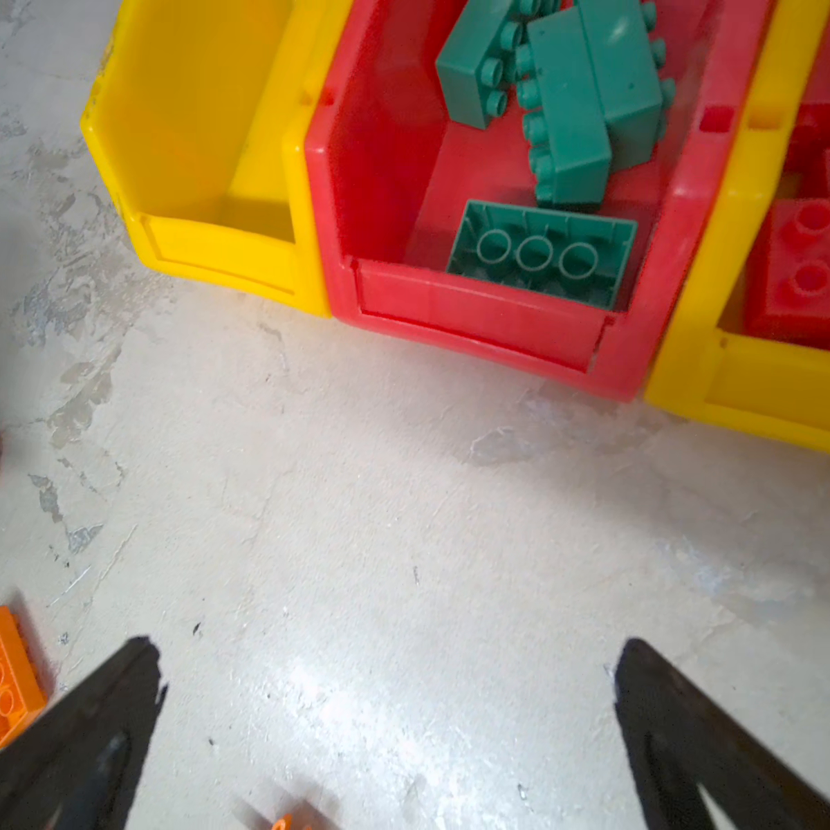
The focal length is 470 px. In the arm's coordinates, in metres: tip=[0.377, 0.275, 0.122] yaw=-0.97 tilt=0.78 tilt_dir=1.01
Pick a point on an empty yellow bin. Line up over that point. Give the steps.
Empty yellow bin: at (220, 249)
Going straight down, the gripper lands at: (476, 601)
Offset right in the image ≈ -0.101 m
Offset up in the image ≈ 0.144 m
Image right, in the arm's axes = (cos(yaw), sin(yaw)) = (cos(-0.97), sin(-0.97)) = (0.565, -0.825)
Image up, in the arm's axes = (-sin(yaw), cos(yaw)) = (0.825, 0.565)
Move = offset right × image right + offset up × image up = -0.101 × (0.565, -0.825) + 0.144 × (0.825, 0.565) = (0.062, 0.165) m
Target = tip + move = (0.377, 0.275) + (0.062, 0.165) = (0.439, 0.440) m
Length of the move = √(0.062² + 0.165²) = 0.176 m
Lined up already (within 0.02 m)? 0.176 ≥ 0.02, so no
